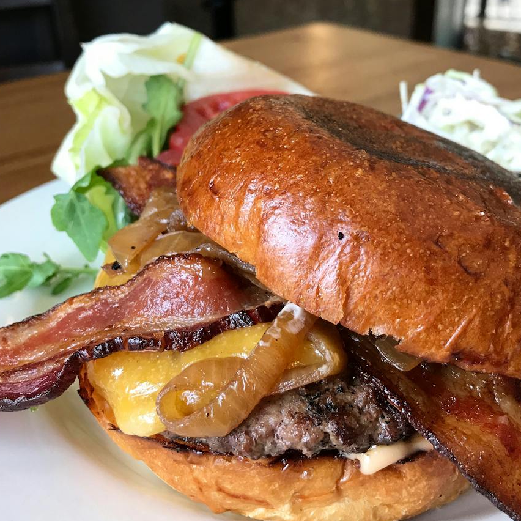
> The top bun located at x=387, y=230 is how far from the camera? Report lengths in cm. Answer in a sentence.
Relative to the camera, the top bun located at x=387, y=230 sits at a depth of 23.8 centimeters.
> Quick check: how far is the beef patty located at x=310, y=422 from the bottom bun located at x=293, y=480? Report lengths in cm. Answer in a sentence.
The actual distance between the beef patty located at x=310, y=422 and the bottom bun located at x=293, y=480 is close to 1.7 centimeters.
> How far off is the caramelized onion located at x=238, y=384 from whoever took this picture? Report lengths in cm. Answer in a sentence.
The depth of the caramelized onion located at x=238, y=384 is 24.6 centimeters.
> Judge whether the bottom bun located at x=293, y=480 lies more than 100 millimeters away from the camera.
Yes.
